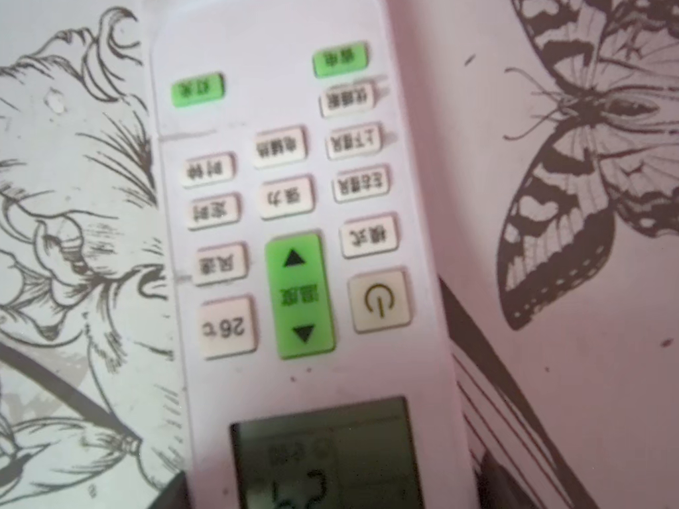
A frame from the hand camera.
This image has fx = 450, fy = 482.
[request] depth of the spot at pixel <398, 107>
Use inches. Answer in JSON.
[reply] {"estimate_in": 3.7}
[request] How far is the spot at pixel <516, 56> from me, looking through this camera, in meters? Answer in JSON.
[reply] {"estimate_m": 0.108}
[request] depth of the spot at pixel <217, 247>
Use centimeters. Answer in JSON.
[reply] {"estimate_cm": 9.4}
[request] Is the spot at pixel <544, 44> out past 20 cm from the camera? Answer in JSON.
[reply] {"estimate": false}
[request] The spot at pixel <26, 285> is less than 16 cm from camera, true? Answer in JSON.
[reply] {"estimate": true}
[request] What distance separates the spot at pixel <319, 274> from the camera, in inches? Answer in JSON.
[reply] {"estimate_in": 3.6}
